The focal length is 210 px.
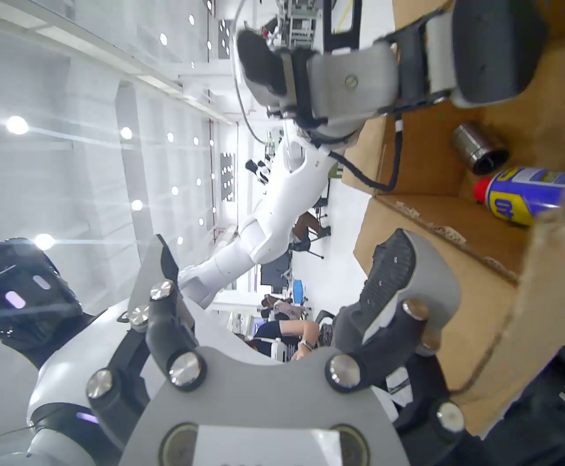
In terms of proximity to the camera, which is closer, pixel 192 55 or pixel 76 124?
pixel 76 124

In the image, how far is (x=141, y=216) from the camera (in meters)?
4.82

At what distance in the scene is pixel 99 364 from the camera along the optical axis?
0.29 meters

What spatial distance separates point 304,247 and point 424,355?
3.86 m

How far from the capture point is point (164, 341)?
0.220 ft

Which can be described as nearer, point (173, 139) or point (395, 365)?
point (395, 365)

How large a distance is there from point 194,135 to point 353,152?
22.832ft

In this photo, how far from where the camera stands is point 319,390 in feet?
0.17

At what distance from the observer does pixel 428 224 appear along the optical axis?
0.784 ft

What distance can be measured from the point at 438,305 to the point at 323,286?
3514 millimetres

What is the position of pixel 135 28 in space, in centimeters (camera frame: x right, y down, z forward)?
(-275.1, -404.1, 389.9)

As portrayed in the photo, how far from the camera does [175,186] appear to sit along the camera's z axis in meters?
5.74

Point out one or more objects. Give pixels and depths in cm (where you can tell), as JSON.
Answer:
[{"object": "blue spray can", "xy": [524, 193]}, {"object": "metal cylinder", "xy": [479, 147], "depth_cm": 27.6}]

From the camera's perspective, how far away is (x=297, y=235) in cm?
380.6

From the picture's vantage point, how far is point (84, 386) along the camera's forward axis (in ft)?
0.88

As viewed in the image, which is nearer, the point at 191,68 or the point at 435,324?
the point at 435,324

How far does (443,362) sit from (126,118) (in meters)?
6.02

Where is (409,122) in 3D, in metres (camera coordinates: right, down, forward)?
(0.234, -0.178, 0.341)
